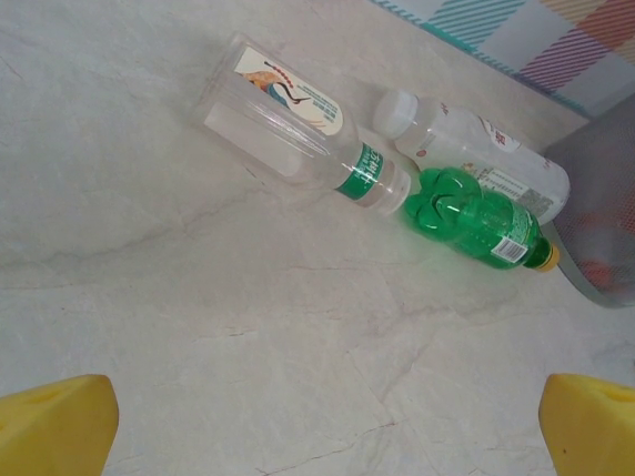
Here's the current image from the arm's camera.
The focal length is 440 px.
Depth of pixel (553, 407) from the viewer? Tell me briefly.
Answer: 89 millimetres.
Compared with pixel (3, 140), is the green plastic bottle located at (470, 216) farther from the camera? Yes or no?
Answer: Yes.
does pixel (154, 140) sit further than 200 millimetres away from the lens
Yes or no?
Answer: Yes.
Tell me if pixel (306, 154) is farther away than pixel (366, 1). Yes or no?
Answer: No.
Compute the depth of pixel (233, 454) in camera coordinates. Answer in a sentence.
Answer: The depth is 241 millimetres.
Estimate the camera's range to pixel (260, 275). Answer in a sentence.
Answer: Its depth is about 287 millimetres.
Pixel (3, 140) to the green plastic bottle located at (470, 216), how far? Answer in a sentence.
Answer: The distance is about 311 millimetres.
